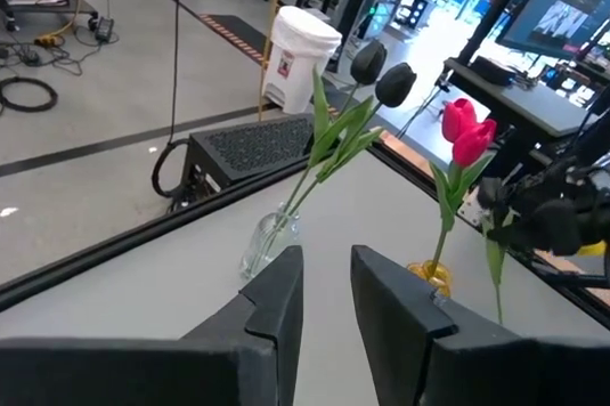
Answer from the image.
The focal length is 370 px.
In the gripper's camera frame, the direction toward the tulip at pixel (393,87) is up.
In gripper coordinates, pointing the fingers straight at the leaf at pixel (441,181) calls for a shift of 0.151 meters to the right and 0.059 meters down.
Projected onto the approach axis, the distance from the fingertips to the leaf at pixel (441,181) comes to 0.293 meters.
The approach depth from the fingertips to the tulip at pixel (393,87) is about 0.294 meters.
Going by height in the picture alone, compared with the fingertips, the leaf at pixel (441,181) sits higher.
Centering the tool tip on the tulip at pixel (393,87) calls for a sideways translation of 0.090 meters to the right.
